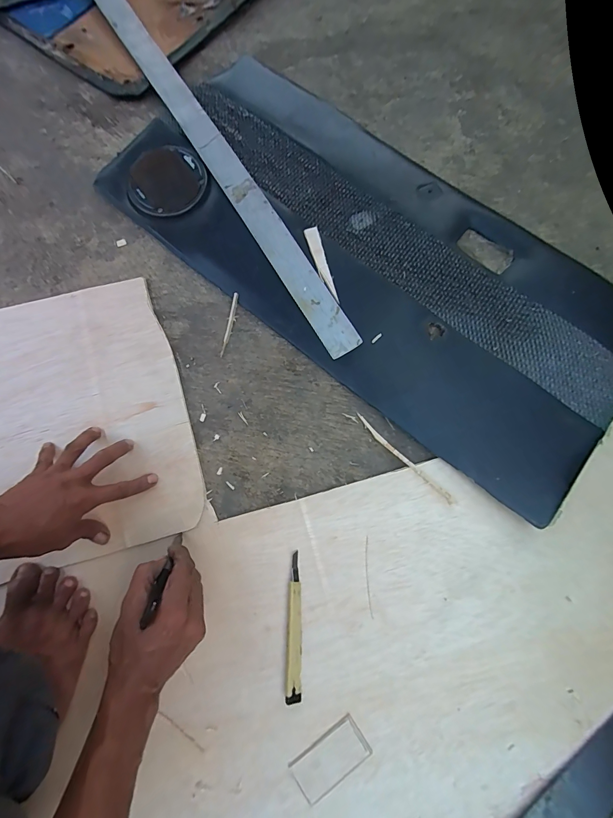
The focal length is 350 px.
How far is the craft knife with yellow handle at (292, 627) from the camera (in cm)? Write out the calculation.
Opposite edges: (295, 550), (292, 704)
Real size ≈ 19.0 cm
Size in the image = √((295 − 292)² + (704 − 550)²) = 154 px
Depth = focal length × real size ÷ size in the image = 350 × 19.0 ÷ 154 = 43.2 cm
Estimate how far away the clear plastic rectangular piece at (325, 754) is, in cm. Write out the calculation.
Opposite edges: (298, 787), (362, 733)
Real size ≈ 9.6 cm
Size in the image = √((362 − 298)² + (787 − 733)²) = 84 px
Depth = focal length × real size ÷ size in the image = 350 × 9.6 ÷ 84 = 40.0 cm
